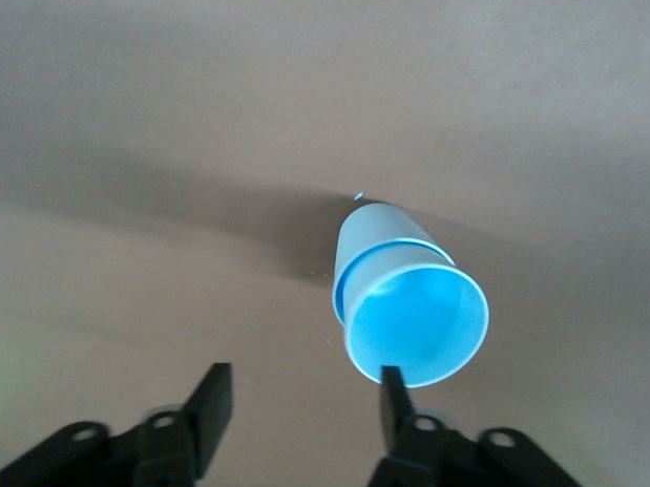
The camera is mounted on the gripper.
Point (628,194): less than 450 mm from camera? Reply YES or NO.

YES

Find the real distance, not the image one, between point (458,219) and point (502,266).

about 55 mm

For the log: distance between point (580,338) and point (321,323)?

about 221 mm

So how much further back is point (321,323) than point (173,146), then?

about 65 mm

